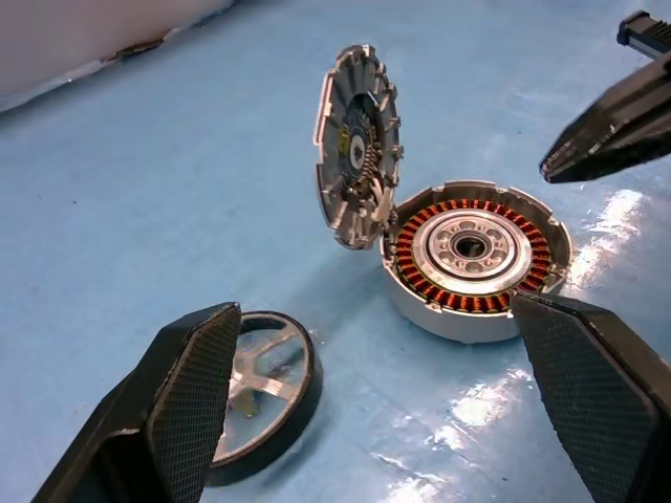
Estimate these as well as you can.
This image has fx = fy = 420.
1. In this picture, how far from the camera is the surface at (120, 247)?
a: 1.550 m b: 0.297 m c: 0.515 m d: 0.893 m
b
2. What distance is there between the surface at (120, 247) and the surface at (601, 478)?
a: 0.508 m b: 0.307 m
b
3. Is it the surface at (565, 308) or the surface at (350, 206) that's farther from the camera?
a: the surface at (565, 308) b: the surface at (350, 206)
b
4. Which sits in front relative to the camera, the surface at (192, 478) or the surface at (383, 77)?
a: the surface at (192, 478) b: the surface at (383, 77)
a
5. Determine whether the surface at (601, 478) is located at a distance greater than 0.036 m from the camera.
a: Yes b: No
a
